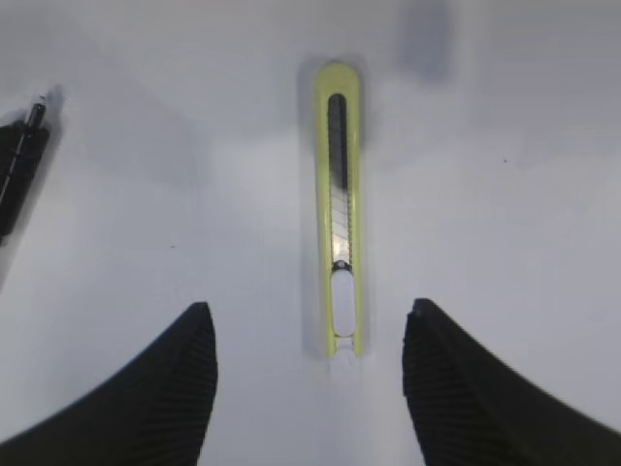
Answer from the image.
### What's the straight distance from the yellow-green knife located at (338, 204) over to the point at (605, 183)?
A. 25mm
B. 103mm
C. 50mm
B

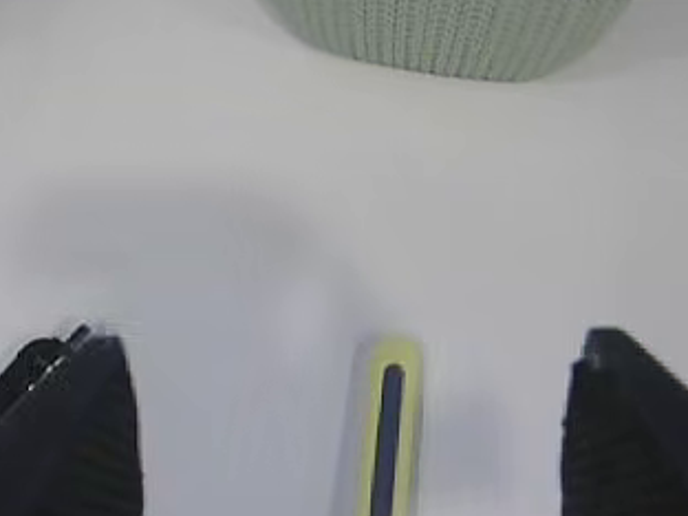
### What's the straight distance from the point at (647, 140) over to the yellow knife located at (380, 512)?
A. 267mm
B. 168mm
B

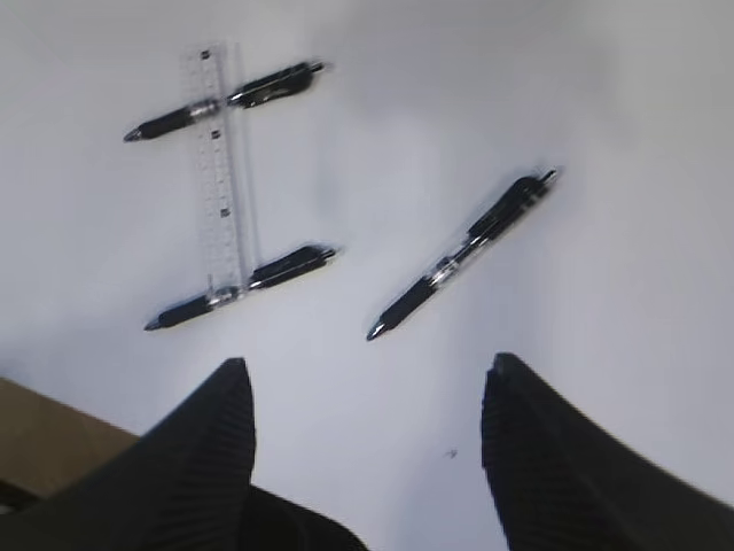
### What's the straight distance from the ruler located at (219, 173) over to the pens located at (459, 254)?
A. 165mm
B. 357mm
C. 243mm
A

